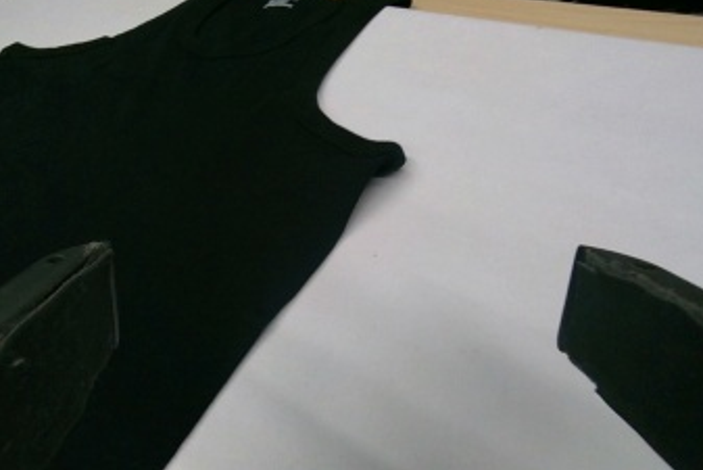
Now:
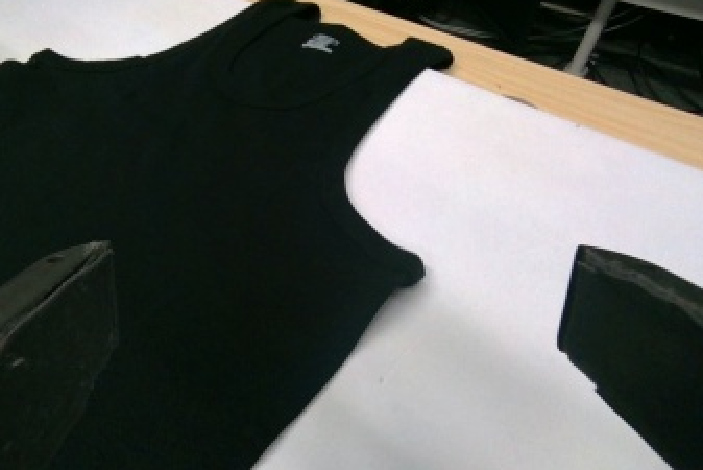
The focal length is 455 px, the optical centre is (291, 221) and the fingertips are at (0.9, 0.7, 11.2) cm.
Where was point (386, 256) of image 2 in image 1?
[364, 149]
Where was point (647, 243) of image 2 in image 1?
[631, 122]
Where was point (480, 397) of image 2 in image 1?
[478, 254]
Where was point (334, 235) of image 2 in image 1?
[312, 141]
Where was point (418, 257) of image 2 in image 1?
[396, 144]
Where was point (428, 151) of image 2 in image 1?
[397, 66]
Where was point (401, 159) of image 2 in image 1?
[371, 76]
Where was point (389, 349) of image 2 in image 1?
[379, 228]
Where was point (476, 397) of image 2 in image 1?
[474, 255]
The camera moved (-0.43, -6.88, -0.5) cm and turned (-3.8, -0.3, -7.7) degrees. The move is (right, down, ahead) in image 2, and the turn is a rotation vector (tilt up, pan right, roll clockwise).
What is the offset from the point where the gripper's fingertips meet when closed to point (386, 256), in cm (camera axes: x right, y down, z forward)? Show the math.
In image 1: (364, 149)
Lens distortion: small
Corrected for the turn = (364, 149) rotated by (3.8, 0.3, 7.7) degrees = (378, 129)
Shift in y = 129 - 256 = -127 px
Pixels from centre = 129 - 221 = -92 px
Depth = (focal length * move down - pixels from centre * move ahead) / shift = (455 * (-6.88) - (-92) * (-0.5)) / (-127) = (-3130.4 - 46) / (-127) = -3176.4 / (-127) = 25.0 cm
Right of the camera = (x - centre x) * depth / focal length = (386 - 291) * 25.0 / 455 = 5.2 cm
Down from the camera = (y - centre y) * depth / focal length = (256 - 221) * 25.0 / 455 = 1.9 cm
Offset = (right, down, depth) - fingertips = (5.2, 1.9, 25.0) - (0.9, 0.7, 11.2) = (4.3, 1.2, 13.8) cm
Between the fingers? no
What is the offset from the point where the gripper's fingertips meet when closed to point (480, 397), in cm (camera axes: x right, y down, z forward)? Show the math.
In image 1: (478, 254)
Lens distortion: small
Corrected for the turn = (478, 254) rotated by (3.8, 0.3, 7.7) degrees = (476, 249)
Shift in y = 249 - 397 = -148 px
Pixels from centre = 249 - 221 = 28 px
Depth = (focal length * move down - pixels from centre * move ahead) / shift = (455 * (-6.88) - 28 * (-0.5)) / (-148) = (-3130.4 - (-14)) / (-148) = -3116.4 / (-148) = 21.1 cm
Right of the camera ≈ 8.9 cm
Down from the camera ≈ 8.3 cm
Offset = (right, down, depth) - fingertips = (8.9, 8.3, 21.1) - (0.9, 0.7, 11.2) = (8.0, 7.6, 9.9) cm
Between the fingers? no
